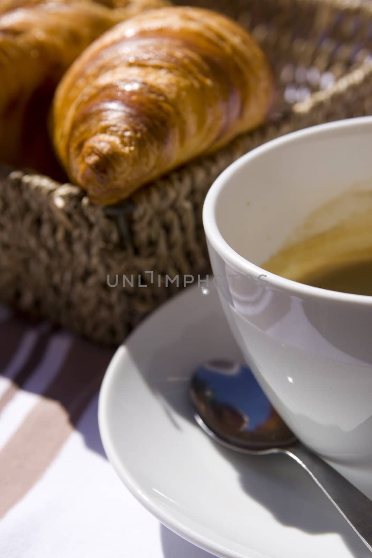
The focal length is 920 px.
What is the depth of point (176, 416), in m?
0.37
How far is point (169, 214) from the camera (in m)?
0.42
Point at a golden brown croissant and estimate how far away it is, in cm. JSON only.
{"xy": [157, 97], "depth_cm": 41.2}
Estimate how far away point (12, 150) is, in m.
0.48
